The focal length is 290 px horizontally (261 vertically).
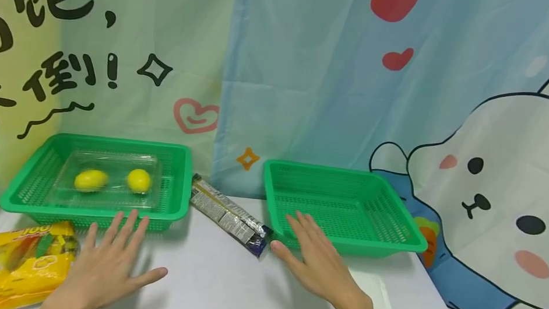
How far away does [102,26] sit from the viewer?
1.610 feet

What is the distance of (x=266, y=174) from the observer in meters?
0.717

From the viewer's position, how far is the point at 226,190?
809mm

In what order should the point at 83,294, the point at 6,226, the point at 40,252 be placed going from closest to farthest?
the point at 83,294 < the point at 40,252 < the point at 6,226

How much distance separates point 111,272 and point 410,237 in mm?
617

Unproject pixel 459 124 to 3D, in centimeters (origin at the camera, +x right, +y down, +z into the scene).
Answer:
(37.1, -6.9, 66.3)

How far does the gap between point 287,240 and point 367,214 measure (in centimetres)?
32.4

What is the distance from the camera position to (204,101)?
64.9 centimetres

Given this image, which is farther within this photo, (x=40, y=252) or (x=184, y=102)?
(x=184, y=102)

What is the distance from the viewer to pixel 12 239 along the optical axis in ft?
1.445

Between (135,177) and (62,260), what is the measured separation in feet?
0.830

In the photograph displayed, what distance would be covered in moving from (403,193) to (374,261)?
0.666 ft

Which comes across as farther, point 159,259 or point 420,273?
point 420,273

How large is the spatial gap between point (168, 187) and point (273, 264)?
0.329 metres

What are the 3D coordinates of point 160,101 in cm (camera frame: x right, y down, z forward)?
(-26.1, -13.7, 63.0)

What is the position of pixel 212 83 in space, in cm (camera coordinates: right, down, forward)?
(-13.8, -17.6, 62.3)

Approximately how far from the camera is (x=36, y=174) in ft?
1.751

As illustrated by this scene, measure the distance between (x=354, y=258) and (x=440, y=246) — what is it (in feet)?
0.638

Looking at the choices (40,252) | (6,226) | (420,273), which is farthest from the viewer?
(420,273)

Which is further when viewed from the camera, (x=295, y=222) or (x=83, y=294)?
(x=295, y=222)

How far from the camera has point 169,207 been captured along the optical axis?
658 millimetres

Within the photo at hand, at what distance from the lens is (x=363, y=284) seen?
0.669 meters

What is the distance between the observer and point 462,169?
70.5 centimetres
